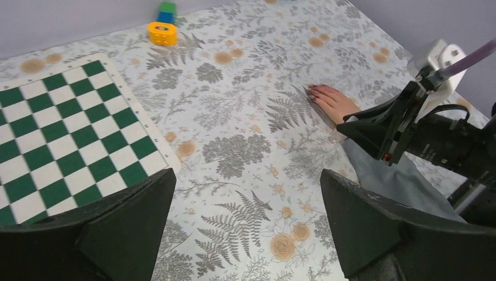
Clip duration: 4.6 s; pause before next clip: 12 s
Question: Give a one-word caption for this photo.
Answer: Tabletop

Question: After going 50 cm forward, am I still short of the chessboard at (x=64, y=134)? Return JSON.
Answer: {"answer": false}

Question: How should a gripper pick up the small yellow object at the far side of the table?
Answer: Close the jaws gently on its opposite sides and lift it straight up.

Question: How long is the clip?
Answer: The clip is 4.6 s long.

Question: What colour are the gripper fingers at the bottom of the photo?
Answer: The gripper fingers are black.

